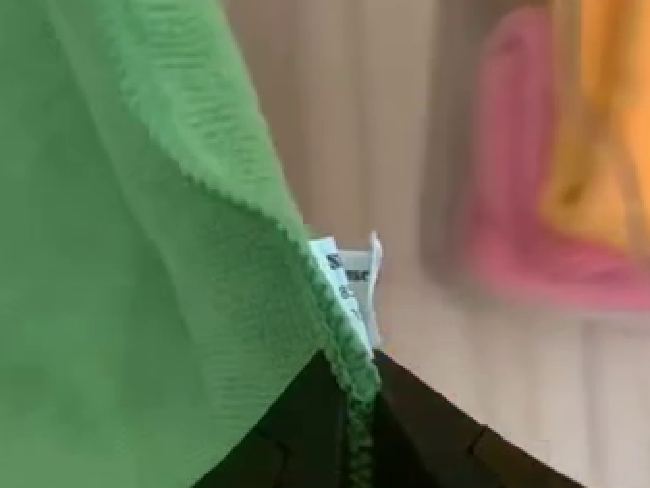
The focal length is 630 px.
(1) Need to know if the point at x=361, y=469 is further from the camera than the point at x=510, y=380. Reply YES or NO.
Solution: NO
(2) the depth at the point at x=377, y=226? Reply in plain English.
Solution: It's 23.9 cm away.
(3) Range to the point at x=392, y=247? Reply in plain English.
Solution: It's 24.1 cm away.
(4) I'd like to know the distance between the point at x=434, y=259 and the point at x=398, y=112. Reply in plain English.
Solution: 5.9 cm or so.
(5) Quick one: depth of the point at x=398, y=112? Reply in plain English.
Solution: It's about 24.7 cm away.
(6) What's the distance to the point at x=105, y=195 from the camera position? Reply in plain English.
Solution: 19.9 cm from the camera.
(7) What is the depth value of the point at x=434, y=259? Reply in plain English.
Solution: The point at x=434, y=259 sits about 24.7 cm away.
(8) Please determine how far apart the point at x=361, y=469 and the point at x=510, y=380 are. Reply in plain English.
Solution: The distance is about 18.2 cm.
